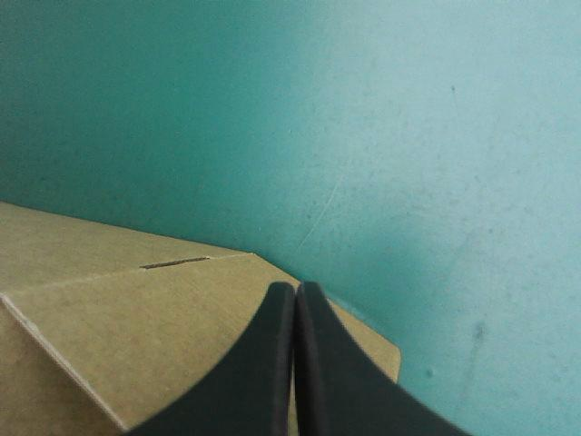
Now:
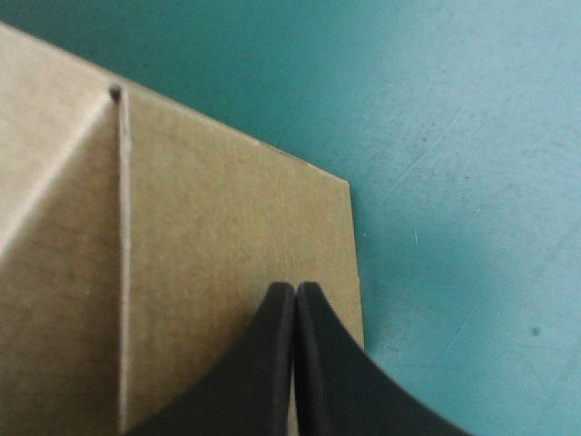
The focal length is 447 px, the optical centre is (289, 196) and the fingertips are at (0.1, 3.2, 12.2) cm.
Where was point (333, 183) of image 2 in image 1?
[239, 259]
